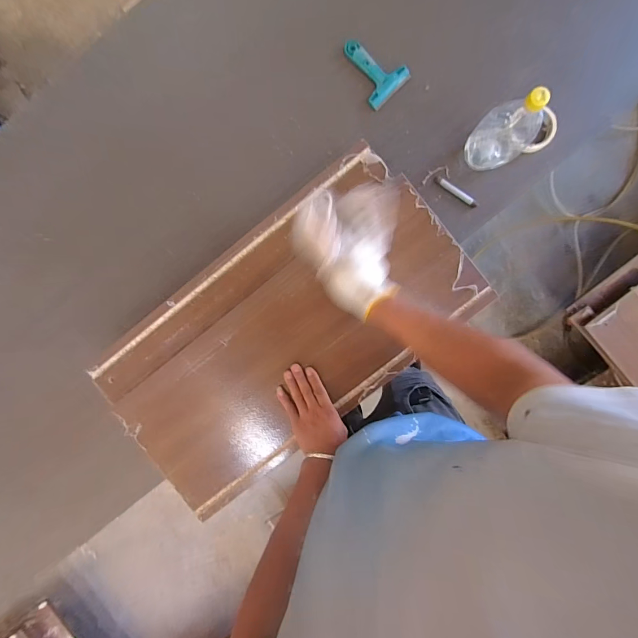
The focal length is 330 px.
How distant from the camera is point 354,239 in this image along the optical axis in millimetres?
559

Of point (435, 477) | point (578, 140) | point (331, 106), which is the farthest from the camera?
point (578, 140)

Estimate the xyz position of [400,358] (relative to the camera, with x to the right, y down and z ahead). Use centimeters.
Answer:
(14.6, 7.0, 59.0)

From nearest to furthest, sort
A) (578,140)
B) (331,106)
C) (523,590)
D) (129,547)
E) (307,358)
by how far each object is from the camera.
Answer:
(523,590), (307,358), (331,106), (578,140), (129,547)

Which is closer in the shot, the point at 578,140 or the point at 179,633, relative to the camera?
the point at 578,140

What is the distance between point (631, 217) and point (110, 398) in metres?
1.780

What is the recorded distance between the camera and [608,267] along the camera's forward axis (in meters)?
1.190

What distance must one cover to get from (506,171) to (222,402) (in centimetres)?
73.7

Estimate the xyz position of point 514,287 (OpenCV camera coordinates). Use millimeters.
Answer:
(756, -121, 1276)

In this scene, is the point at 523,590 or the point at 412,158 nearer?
the point at 523,590

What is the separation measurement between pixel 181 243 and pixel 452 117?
642 millimetres

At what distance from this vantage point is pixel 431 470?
0.327 metres

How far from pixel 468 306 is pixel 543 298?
933 mm

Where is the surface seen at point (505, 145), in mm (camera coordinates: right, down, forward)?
(373, -347, 660)

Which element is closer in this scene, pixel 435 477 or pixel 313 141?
pixel 435 477

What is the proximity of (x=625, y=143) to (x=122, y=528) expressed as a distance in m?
2.467

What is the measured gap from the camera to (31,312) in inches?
29.64

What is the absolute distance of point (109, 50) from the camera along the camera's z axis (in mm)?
721

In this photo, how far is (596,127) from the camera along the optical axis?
3.875 feet

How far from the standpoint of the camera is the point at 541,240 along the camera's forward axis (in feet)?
4.112

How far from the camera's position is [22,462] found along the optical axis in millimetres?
749

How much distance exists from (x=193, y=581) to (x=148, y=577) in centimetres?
19.0

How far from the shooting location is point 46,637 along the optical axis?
1265 millimetres
